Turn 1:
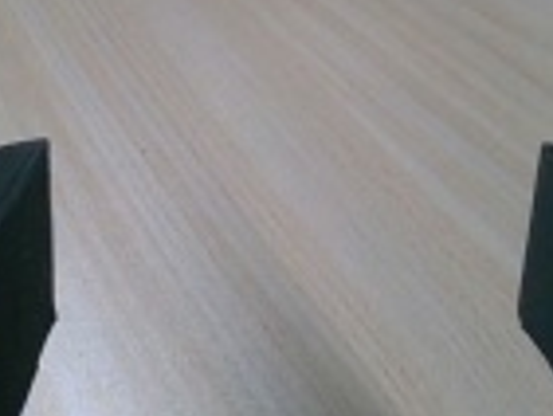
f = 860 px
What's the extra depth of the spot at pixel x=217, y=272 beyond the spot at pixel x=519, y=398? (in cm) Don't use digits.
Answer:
Two centimetres.
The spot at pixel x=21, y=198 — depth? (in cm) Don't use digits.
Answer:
Nine centimetres.
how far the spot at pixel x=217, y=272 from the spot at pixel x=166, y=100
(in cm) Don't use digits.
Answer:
Five centimetres.
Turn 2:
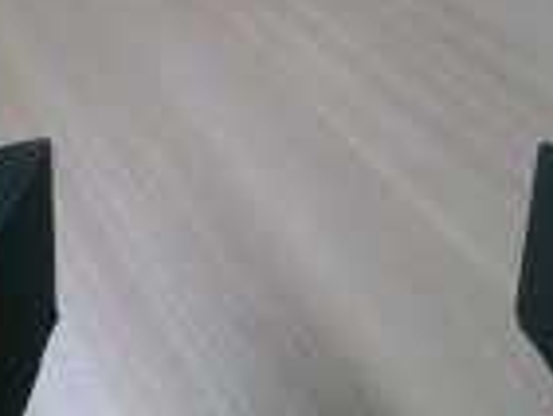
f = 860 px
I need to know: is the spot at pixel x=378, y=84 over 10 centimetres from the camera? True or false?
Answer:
True.
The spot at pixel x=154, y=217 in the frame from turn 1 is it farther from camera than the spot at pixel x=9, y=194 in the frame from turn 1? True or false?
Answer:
True.
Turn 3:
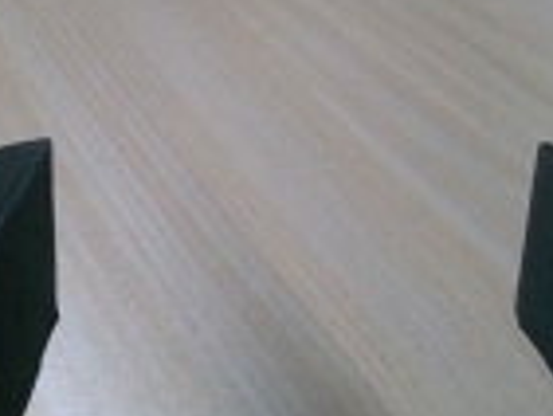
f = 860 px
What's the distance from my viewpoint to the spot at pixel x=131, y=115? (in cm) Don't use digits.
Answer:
Nineteen centimetres.
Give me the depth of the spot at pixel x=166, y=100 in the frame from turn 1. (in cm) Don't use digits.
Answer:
Nineteen centimetres.
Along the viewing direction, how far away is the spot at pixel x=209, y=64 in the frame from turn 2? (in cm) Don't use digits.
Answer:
Nineteen centimetres.
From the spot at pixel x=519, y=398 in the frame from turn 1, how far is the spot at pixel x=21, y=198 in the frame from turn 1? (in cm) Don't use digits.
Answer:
Nine centimetres.
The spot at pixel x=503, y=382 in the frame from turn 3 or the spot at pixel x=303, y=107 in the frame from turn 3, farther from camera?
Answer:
The spot at pixel x=303, y=107 in the frame from turn 3.
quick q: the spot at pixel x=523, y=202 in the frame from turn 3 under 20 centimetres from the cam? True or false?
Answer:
True.
